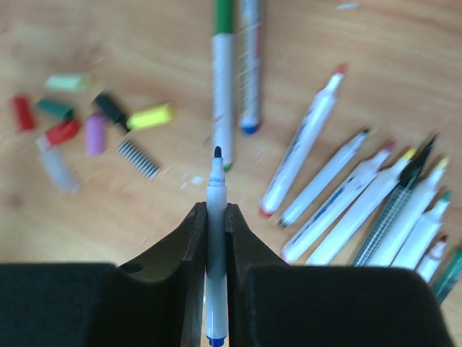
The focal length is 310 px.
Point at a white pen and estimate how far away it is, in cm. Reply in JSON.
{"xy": [346, 153], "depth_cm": 19.8}
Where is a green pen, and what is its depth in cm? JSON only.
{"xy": [452, 272], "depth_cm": 20.3}
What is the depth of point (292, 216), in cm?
22.1
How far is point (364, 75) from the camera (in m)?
0.189
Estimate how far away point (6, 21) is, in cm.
25.0
